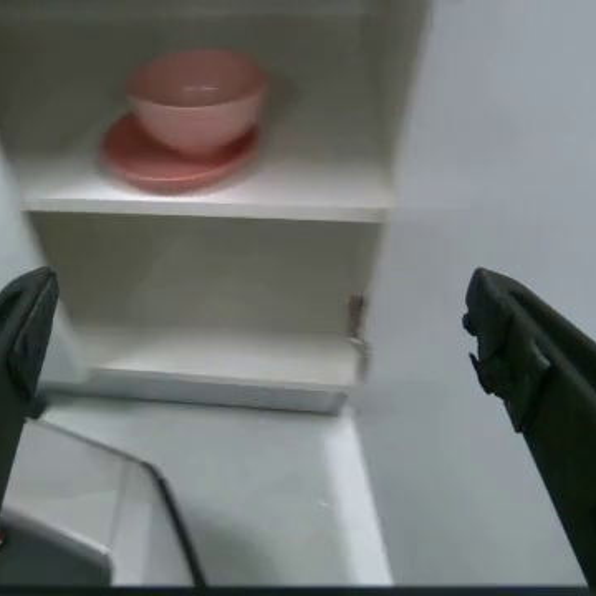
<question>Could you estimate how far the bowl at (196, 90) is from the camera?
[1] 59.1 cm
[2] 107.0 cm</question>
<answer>1</answer>
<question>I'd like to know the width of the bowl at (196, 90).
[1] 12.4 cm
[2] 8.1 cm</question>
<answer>1</answer>
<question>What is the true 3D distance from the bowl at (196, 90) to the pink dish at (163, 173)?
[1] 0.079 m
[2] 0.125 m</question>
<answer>2</answer>
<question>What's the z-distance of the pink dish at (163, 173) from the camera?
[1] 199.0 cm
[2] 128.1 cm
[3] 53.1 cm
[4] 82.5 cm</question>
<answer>3</answer>
